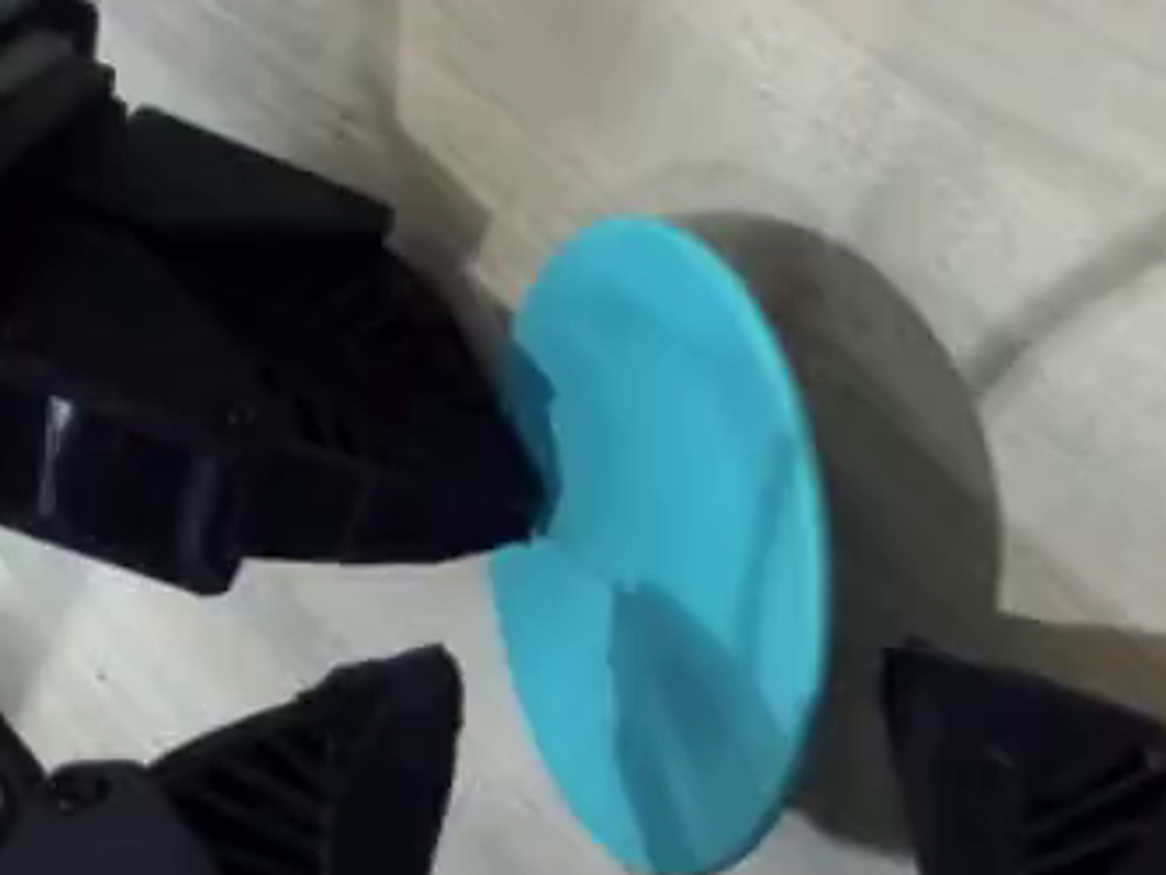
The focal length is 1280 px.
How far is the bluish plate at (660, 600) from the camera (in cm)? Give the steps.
Physical span ≈ 10.9 cm
Edges: (660, 222), (660, 873)
Span in pixels = 873 - 222 = 651 px
Depth = focal length · physical span / span in pixels = 1280 · 10.9 / 651 = 21.4 cm
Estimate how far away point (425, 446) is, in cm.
23.4
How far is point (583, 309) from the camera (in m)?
0.23
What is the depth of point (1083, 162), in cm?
18.9
